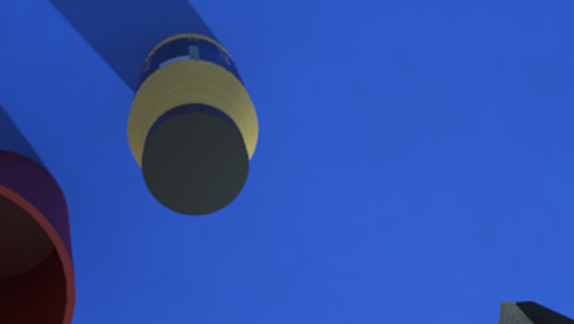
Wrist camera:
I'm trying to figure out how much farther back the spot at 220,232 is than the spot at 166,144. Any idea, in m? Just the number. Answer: 0.153
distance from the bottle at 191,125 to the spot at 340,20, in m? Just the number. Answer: 0.152
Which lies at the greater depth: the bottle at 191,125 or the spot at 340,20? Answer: spot at 340,20
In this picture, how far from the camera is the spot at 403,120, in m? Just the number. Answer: 0.359
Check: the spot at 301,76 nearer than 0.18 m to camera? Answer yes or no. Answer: No
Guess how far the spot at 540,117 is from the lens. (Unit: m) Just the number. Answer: 0.367
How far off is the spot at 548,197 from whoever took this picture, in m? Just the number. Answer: 0.379
